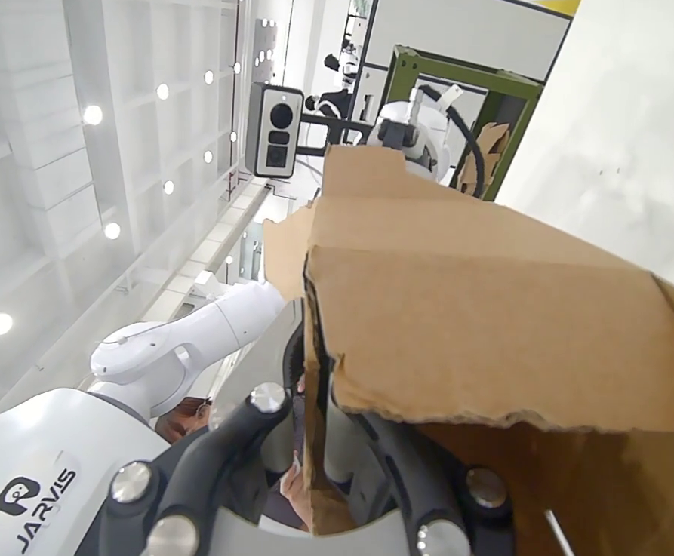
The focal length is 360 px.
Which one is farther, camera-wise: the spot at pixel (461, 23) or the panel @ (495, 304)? spot at pixel (461, 23)
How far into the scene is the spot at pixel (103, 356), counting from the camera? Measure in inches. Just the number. 19.4
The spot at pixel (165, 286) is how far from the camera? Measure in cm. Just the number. 585.0
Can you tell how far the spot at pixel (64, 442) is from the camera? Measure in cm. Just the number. 33.2
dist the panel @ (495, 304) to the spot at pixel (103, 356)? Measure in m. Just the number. 0.565
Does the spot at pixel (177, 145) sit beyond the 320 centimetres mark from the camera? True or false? true
